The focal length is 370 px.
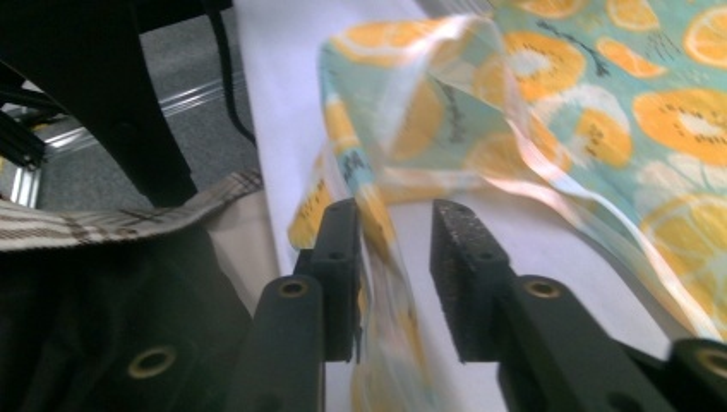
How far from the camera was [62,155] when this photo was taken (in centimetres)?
130.9

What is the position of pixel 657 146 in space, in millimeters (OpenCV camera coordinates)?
(116, -23, 145)

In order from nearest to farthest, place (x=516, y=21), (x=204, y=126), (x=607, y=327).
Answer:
(x=607, y=327), (x=516, y=21), (x=204, y=126)

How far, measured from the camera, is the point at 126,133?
15.81 inches

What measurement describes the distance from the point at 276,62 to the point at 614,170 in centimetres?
18.7

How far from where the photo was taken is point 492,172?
0.16 metres

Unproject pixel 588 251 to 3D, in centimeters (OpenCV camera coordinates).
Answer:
(8.7, 1.8, 14.2)

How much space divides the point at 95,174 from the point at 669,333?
1504mm

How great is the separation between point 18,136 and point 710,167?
1.70 metres

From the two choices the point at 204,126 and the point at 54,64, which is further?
the point at 204,126

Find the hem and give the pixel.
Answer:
(376,213)

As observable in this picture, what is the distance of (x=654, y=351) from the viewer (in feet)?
0.41

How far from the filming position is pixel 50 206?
1.20 m

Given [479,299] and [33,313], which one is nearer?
[479,299]

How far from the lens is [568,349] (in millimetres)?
53

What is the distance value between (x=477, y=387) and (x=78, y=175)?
1.51m

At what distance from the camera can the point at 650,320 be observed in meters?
0.13

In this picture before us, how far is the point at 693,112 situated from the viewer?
0.512 feet

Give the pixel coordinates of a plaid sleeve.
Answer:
(110, 213)
